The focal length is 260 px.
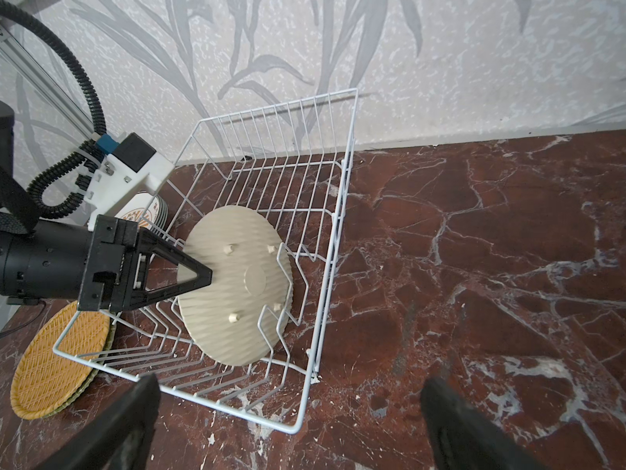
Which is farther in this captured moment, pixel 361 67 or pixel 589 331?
pixel 361 67

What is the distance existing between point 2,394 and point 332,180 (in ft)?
2.317

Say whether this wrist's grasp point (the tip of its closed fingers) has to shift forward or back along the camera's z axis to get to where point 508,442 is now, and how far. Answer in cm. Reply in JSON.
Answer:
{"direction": "back", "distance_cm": 2.6}

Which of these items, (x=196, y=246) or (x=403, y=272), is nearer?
(x=196, y=246)

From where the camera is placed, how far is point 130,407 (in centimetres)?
7.3

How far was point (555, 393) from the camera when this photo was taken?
27.4cm

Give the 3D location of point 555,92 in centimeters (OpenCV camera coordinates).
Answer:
(36.6, -20.2, 44.2)

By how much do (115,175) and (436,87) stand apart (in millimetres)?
490

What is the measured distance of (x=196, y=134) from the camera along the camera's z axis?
0.653 meters

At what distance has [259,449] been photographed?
29.6 centimetres

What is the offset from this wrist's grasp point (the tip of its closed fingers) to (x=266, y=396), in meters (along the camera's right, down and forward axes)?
(-0.050, 0.136, 0.228)

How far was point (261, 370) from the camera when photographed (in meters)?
0.344

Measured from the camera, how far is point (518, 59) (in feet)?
1.376

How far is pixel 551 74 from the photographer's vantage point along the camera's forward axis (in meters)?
0.425

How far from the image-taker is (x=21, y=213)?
0.527ft

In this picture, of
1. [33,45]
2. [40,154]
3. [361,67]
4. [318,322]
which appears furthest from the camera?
[40,154]

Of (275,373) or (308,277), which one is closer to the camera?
(275,373)

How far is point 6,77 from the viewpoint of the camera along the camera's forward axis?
0.545 m

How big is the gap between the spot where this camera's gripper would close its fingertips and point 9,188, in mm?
210

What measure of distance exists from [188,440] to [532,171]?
582 millimetres

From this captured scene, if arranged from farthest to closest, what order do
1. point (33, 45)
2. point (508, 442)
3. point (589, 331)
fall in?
1. point (33, 45)
2. point (589, 331)
3. point (508, 442)

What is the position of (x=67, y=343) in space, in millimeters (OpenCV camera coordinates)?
(-437, 180, 425)

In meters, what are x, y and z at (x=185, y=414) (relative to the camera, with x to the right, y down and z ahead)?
(-0.171, 0.223, 0.334)

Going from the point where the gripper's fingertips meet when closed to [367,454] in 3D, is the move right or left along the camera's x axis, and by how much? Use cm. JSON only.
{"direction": "right", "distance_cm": 6.3}

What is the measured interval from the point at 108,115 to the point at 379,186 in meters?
0.726

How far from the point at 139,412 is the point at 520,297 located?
1.253 feet

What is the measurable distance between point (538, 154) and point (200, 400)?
0.542 m
